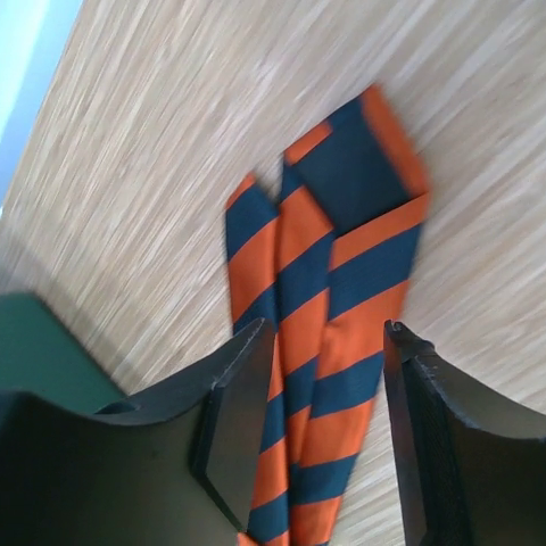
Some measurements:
the fabric near 319,262 distance (gripper tips) (centimeters): 5.5
